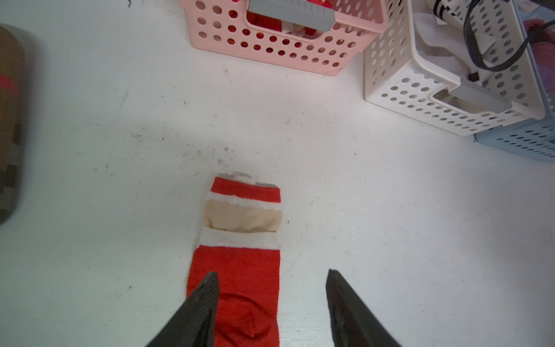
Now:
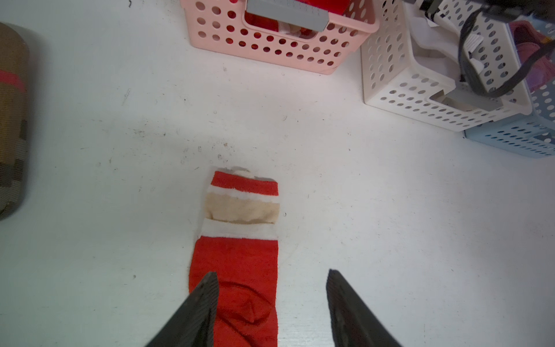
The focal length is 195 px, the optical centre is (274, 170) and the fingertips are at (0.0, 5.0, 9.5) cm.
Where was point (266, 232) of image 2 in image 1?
[267, 241]
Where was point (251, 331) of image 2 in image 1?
out of view
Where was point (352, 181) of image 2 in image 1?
[357, 187]
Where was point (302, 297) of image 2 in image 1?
[304, 309]
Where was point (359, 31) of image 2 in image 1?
[366, 31]
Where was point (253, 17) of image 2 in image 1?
[256, 17]
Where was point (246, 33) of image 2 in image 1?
[248, 33]
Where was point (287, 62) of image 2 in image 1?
[290, 64]
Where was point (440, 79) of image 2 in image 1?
[444, 75]
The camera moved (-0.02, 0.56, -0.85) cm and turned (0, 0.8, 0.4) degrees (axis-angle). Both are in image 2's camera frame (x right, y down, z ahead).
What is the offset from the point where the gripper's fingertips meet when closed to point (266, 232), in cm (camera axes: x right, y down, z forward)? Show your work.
Match in image 1: (267, 241)
Lens distortion: small
Corrected for the turn = (267, 241) rotated by (0, -0.8, -0.4) degrees = (265, 241)
Shift in y = 241 - 232 = 9 px, too small to triangulate
Depth by eye ≈ 19.8 cm
Right of the camera ≈ -0.8 cm
Down from the camera ≈ 5.8 cm
From the fingertips = (right, down, depth) - fingertips = (-0.8, 5.8, 19.8) - (0.0, 5.0, 9.5) = (-0.8, 0.8, 10.3) cm
Is that point where the fingertips would close? no
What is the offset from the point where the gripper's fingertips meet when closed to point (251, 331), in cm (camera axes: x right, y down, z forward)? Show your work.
Match in image 1: out of view, so can't triangulate
Depth by eye ≈ 17.0 cm
Right of the camera ≈ -2.0 cm
Down from the camera ≈ 13.2 cm
From the fingertips = (right, down, depth) - fingertips = (-2.0, 13.2, 17.0) - (0.0, 5.0, 9.5) = (-2.0, 8.2, 7.5) cm
Is that point where the fingertips would close? no
